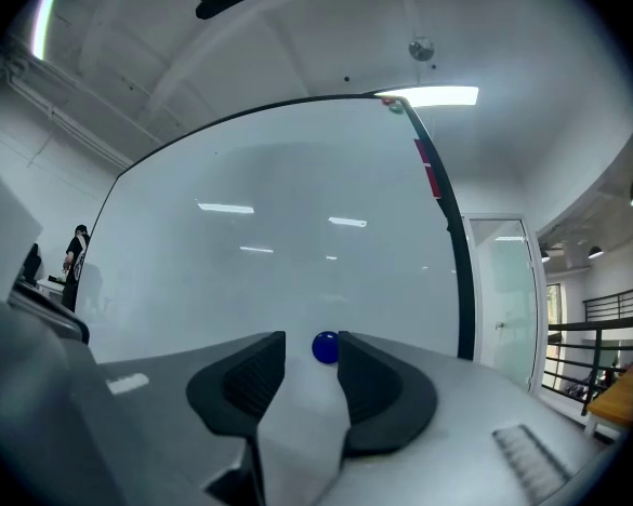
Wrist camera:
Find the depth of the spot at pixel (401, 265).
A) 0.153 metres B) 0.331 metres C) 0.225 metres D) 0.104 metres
A) 0.153 metres
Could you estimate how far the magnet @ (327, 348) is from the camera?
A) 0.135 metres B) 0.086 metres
A) 0.135 metres
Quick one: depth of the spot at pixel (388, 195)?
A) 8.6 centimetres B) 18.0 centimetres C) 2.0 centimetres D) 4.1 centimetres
B) 18.0 centimetres
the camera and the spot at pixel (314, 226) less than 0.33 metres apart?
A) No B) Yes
B) Yes
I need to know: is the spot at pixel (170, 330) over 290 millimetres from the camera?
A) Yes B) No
B) No
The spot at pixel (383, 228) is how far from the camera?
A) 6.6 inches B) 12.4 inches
A) 6.6 inches
